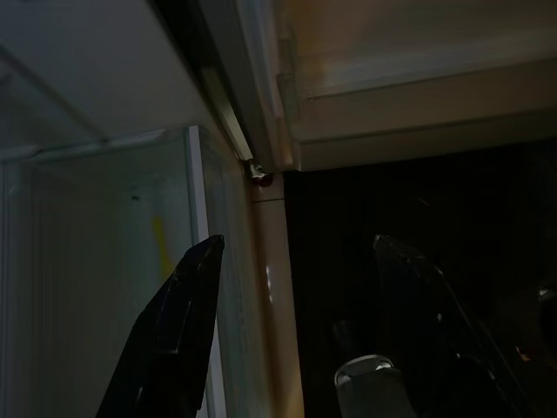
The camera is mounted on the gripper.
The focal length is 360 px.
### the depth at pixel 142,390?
2.5 inches.

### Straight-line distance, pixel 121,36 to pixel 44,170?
9.8 inches.

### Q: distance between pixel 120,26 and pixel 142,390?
8.1 inches.

